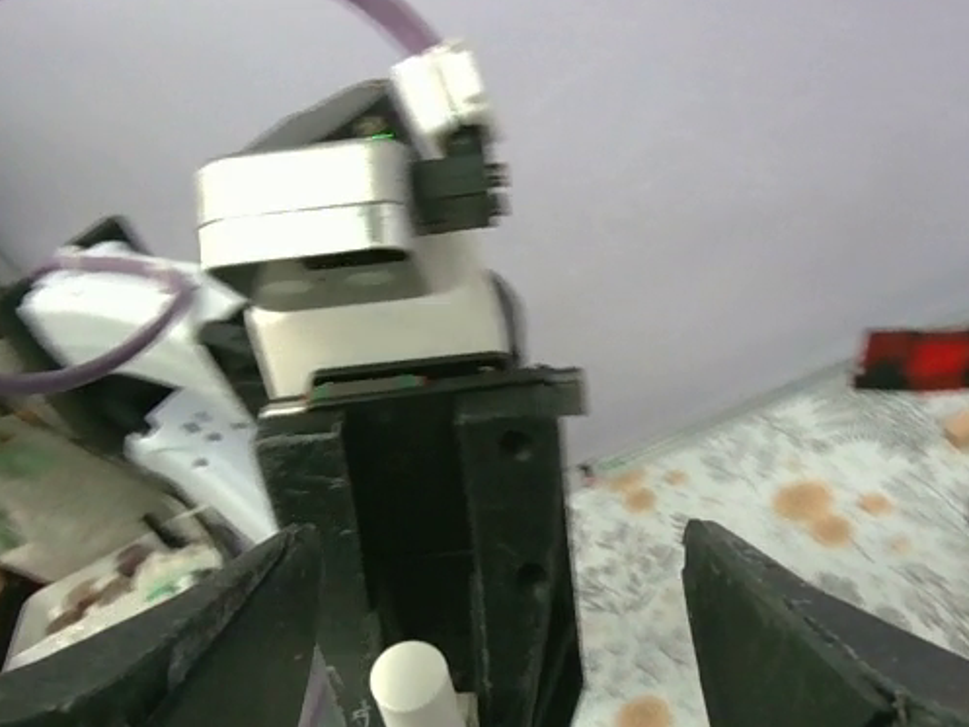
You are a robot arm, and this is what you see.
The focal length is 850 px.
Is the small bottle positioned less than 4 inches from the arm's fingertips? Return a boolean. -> True
